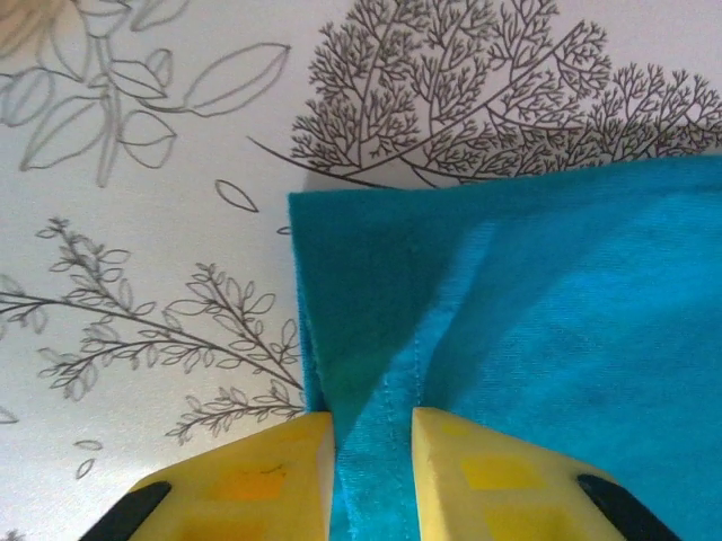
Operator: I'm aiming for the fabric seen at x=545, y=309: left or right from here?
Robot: right
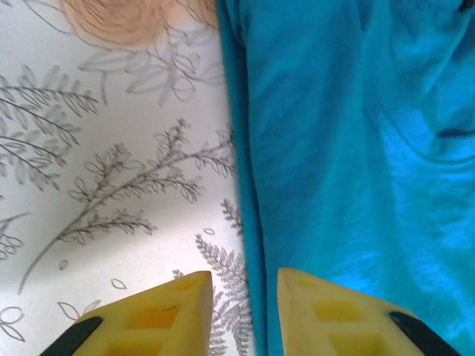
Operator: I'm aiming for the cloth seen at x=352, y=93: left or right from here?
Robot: right
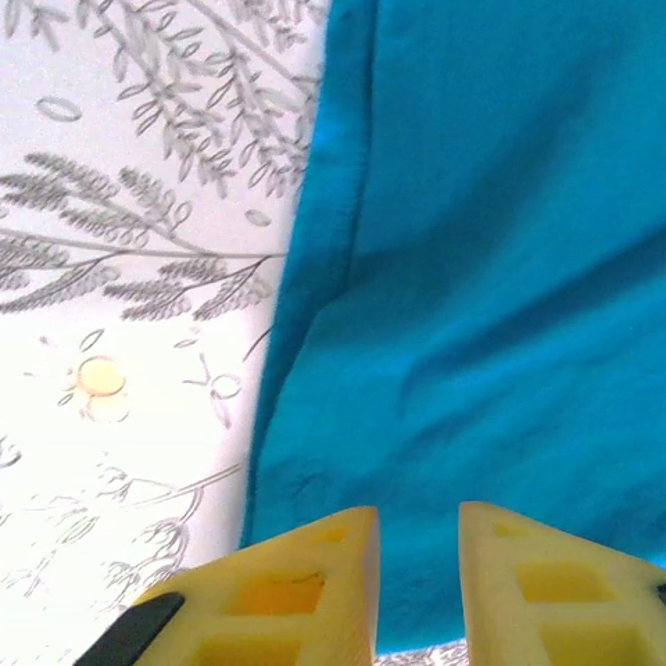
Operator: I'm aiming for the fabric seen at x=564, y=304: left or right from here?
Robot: right
